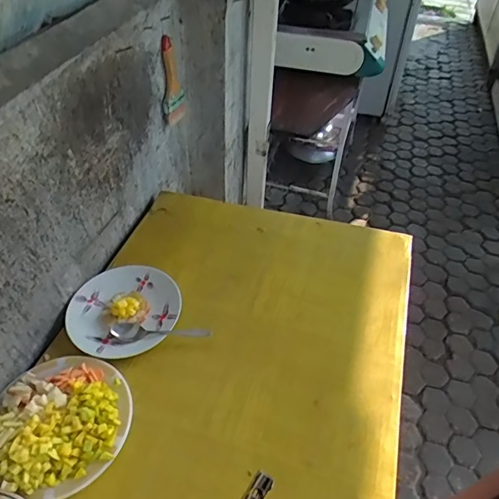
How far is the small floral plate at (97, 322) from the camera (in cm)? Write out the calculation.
Opposite edges: (65, 311), (181, 311)
Physical size ≈ 21.5 cm
Size in the image = 181 − 65 = 116 px
Focal length ≈ 440 px
Depth = focal length × physical size / size in the image = 440 × 21.5 / 116 = 81.6 cm
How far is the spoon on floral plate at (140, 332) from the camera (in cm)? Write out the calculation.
Opposite edges: (109, 332), (210, 332)
Physical size ≈ 18.2 cm
Size in the image = 210 − 109 = 101 px
Depth = focal length × physical size / size in the image = 440 × 18.2 / 101 = 79.3 cm
